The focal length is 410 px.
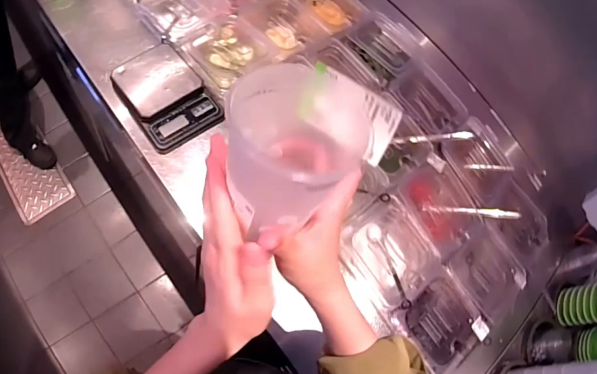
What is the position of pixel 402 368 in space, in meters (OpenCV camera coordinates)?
(0.116, 0.181, 0.384)

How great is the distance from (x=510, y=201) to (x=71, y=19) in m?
1.122

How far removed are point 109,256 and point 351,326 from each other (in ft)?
4.072

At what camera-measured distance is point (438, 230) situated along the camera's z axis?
79.2 centimetres

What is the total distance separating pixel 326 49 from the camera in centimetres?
90.0

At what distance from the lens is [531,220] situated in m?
0.872

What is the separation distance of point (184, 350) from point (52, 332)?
1226 millimetres

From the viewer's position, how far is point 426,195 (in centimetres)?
82.9

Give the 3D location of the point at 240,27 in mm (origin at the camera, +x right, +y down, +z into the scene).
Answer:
(-117, -358, 861)

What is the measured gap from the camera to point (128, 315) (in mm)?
1281

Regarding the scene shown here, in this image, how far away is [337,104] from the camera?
0.276 m

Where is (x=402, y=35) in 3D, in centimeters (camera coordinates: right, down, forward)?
(28.5, -38.0, 97.7)

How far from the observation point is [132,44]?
2.670ft

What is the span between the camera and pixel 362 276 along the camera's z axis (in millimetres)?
727

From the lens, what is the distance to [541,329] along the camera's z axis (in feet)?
2.621
